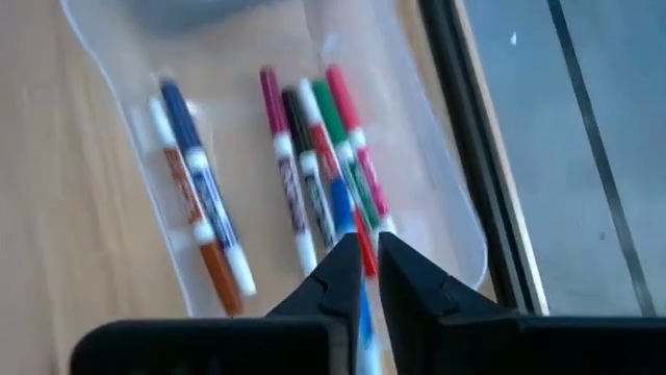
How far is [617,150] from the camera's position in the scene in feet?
3.51

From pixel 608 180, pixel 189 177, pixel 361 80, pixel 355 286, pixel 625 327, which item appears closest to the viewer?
pixel 625 327

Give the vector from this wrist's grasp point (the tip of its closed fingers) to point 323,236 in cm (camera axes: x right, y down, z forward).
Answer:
(-2.0, 1.2, 10.3)

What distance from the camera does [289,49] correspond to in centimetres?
22.7

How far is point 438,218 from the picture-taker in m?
0.24

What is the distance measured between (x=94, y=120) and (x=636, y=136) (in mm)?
1409

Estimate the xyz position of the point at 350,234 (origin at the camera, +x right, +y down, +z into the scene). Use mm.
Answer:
(4, 14, 103)

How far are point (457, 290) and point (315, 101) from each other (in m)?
0.17

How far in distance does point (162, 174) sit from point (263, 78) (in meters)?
0.09

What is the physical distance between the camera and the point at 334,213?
21.0 cm

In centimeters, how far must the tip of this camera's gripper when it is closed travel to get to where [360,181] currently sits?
10.8

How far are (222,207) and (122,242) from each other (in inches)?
2.29

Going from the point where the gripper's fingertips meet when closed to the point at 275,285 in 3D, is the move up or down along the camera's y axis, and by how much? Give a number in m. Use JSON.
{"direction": "down", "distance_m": 0.040}

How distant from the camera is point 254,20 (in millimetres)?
224

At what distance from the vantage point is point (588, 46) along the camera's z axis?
1093 mm

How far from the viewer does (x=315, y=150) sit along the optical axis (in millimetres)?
210

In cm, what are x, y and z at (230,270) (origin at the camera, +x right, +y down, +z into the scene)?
(-6.1, 4.6, 19.1)

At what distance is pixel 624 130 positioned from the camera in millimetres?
1073

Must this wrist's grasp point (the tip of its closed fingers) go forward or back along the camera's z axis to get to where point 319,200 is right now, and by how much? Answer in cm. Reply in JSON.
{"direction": "forward", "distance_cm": 9.9}

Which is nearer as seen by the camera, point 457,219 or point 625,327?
point 625,327

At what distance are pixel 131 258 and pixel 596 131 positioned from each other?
1.30m

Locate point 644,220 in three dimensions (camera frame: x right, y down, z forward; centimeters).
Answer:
(96.1, 10.0, 105.0)

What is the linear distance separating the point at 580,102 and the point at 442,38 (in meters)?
1.08

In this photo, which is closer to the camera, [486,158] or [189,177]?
[189,177]

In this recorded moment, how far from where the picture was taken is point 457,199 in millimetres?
245

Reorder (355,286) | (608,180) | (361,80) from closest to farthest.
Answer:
(355,286)
(361,80)
(608,180)

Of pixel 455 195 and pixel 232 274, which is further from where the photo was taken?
pixel 455 195
